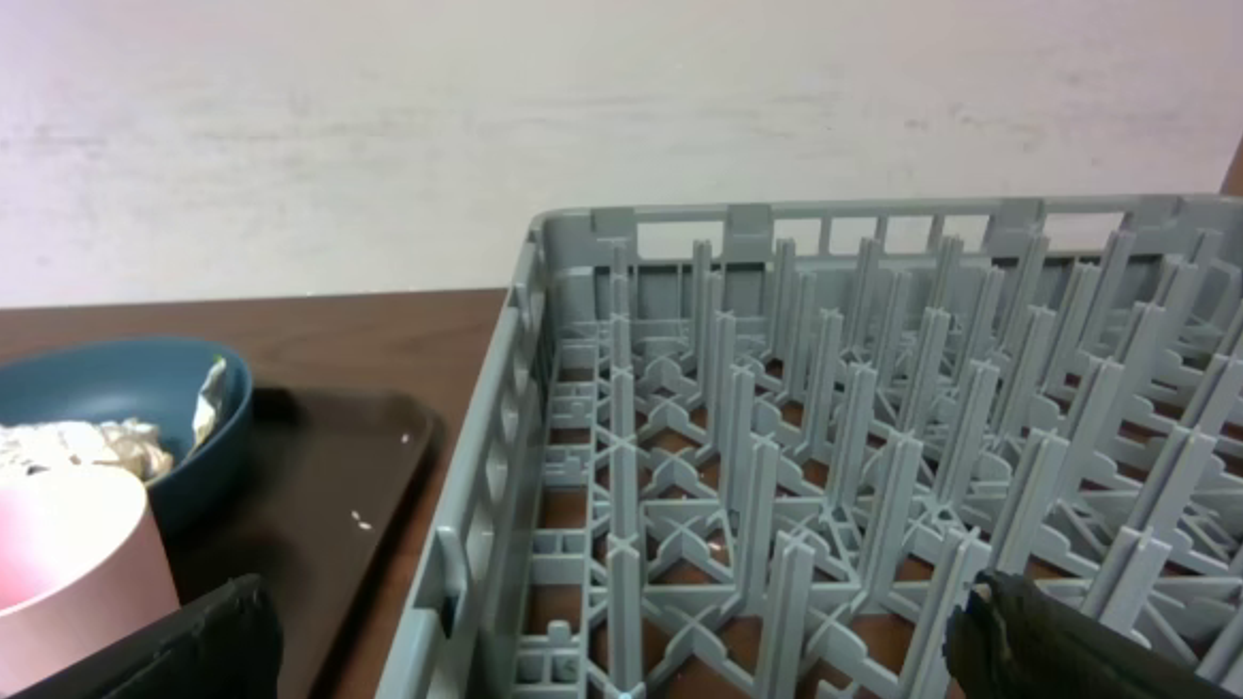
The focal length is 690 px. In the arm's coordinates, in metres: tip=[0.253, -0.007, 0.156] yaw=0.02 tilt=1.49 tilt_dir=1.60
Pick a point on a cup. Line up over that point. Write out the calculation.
Cup: pixel (9, 631)
Spot straight below the gripper: below the picture
Offset right in the picture ≈ -0.187 m
Offset up in the picture ≈ 0.076 m
Picture right, in the arm's axes = (cos(yaw), sin(yaw)) = (cos(0.02), sin(0.02)) = (1.000, 0.020)
Picture up, in the arm's axes = (-sin(yaw), cos(yaw)) = (-0.020, 1.000)
Move = offset right × picture right + offset up × picture up = -0.187 × (1.000, 0.020) + 0.076 × (-0.020, 1.000) = (-0.189, 0.072) m
Target = tip + move = (0.253, -0.007) + (-0.189, 0.072) = (0.064, 0.065) m
Distance to move = √((-0.189)² + 0.072²) = 0.202 m
Lined up to begin with (within 0.02 m)? 0.202 ≥ 0.02, so no
